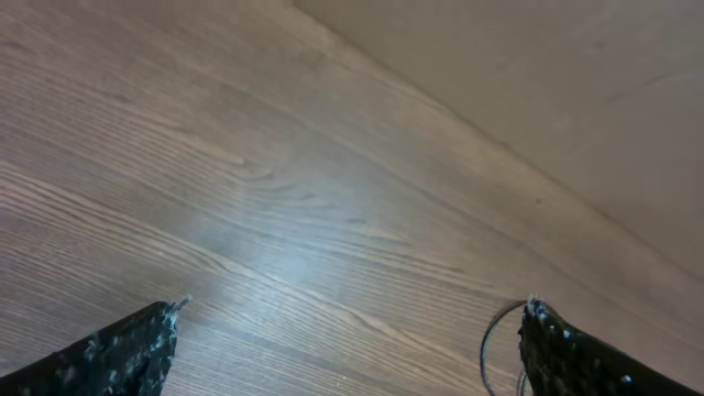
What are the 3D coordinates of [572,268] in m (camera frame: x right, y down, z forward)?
(0.423, 0.136, 0.686)

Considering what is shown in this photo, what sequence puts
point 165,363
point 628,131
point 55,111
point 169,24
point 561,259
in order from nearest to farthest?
point 165,363 → point 55,111 → point 169,24 → point 628,131 → point 561,259

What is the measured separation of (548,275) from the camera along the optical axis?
0.66 m

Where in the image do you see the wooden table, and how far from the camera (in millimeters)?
[276, 165], 478 millimeters

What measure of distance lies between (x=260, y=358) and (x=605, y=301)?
26.78 inches

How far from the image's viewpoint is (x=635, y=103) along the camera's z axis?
0.50 m

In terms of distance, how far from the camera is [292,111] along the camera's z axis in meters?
0.50

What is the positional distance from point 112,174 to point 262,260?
7.63 inches

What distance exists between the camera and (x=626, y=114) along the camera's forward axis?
1.698ft

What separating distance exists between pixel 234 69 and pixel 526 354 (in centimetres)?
48.6

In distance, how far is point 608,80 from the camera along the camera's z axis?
1.571 ft

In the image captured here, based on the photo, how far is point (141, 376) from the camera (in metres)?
0.08

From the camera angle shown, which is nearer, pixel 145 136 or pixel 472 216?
pixel 145 136

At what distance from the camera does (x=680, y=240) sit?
74.5 cm

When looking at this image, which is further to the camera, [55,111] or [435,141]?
[435,141]

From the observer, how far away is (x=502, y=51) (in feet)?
1.61

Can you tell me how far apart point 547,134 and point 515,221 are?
16.0 centimetres

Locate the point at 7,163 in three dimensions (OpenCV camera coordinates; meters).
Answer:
(-0.354, -0.036, 0.360)
